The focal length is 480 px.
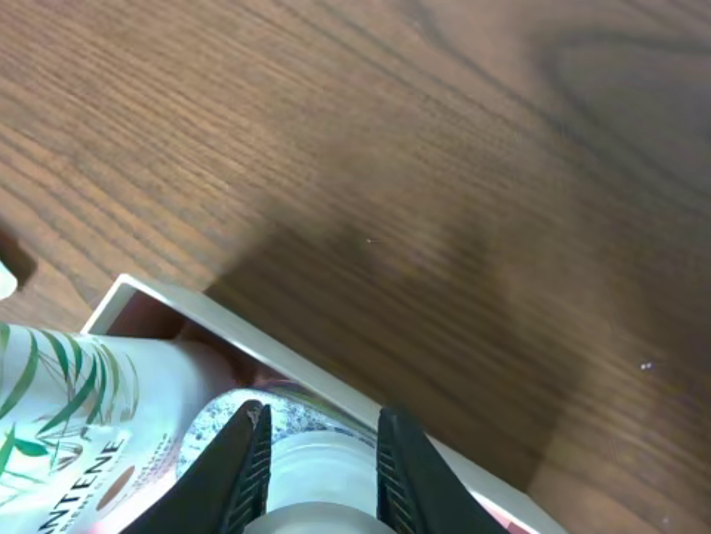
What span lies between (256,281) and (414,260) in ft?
0.267

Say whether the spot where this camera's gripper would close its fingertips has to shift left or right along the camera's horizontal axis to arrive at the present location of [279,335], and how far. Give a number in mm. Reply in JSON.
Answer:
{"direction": "left", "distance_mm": 32}

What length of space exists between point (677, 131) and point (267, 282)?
0.229 m

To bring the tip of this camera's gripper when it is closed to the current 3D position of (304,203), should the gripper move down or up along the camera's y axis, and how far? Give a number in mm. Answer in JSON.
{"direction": "up", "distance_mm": 67}

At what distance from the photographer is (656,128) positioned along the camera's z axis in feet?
0.864

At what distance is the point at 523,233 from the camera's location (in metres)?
0.254

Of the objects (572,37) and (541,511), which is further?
(572,37)

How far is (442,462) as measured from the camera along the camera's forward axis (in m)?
0.070

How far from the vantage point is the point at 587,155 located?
26.0cm

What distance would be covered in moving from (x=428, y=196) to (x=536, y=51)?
0.331 feet

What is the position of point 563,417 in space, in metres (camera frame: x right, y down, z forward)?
(0.101, 0.073, 0.242)

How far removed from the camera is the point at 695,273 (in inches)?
10.00

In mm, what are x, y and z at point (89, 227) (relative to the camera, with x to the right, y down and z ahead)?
(-142, -21, 245)

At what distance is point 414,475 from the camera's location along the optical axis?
0.215 ft

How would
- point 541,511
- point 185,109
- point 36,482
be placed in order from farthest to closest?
point 185,109, point 541,511, point 36,482

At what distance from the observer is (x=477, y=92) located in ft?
0.861

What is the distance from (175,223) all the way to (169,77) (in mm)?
83

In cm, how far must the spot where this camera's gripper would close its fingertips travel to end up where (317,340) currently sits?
14.9

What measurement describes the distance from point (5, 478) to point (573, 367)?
0.784 ft

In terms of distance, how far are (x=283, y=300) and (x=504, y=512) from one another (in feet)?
0.447

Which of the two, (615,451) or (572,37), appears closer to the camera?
(615,451)

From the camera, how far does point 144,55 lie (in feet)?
0.849

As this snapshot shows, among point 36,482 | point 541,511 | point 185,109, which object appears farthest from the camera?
point 185,109

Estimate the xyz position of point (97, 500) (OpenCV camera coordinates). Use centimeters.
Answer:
(-5.9, 5.3, 10.4)

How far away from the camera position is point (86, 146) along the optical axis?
251 mm

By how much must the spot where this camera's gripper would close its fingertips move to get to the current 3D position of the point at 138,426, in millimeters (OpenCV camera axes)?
(-41, 1, 9)

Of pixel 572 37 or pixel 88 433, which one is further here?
pixel 572 37
